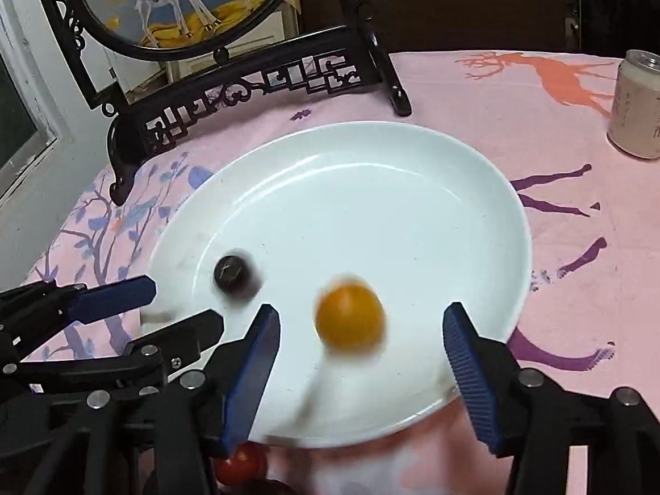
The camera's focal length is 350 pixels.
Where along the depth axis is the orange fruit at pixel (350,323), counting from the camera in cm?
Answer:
Roughly 16.3 cm from the viewpoint.
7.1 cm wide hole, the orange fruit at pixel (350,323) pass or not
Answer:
Yes.
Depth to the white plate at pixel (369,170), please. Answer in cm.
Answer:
Looks like 28.5 cm.
